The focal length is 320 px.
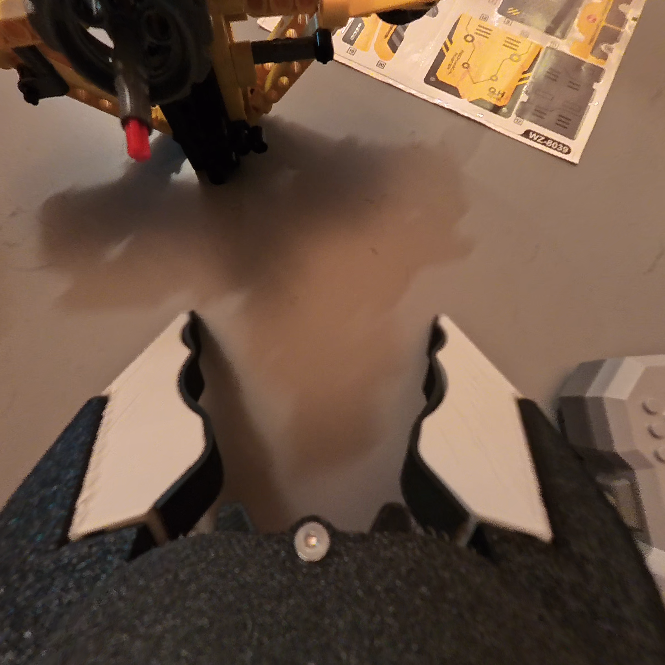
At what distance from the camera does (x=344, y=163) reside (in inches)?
6.62

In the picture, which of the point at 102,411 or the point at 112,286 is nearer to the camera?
the point at 102,411

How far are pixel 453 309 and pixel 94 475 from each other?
0.147 m

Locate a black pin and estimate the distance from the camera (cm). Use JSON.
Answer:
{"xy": [292, 50], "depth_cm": 12.3}

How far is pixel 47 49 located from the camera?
101mm

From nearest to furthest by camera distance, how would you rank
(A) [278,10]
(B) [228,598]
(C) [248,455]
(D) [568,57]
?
(B) [228,598]
(A) [278,10]
(C) [248,455]
(D) [568,57]

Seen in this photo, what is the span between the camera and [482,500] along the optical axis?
0.063 m

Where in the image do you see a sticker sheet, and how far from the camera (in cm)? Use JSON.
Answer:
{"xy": [493, 57], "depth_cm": 18.7}

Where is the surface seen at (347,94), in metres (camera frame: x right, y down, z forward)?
(0.007, -0.129, 0.177)

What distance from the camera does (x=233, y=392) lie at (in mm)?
141

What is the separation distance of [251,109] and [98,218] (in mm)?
92

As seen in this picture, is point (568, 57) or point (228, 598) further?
point (568, 57)

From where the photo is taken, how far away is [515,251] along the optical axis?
16.3 cm

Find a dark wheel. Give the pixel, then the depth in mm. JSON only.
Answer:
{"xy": [121, 32], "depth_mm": 72}

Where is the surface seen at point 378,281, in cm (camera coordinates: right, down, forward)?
(2.2, -2.5, 15.6)

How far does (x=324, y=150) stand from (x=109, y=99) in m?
0.096

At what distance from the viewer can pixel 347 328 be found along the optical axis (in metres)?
0.150

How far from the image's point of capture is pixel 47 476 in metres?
0.062

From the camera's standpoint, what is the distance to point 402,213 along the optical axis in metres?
0.164

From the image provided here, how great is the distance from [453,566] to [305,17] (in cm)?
17.9
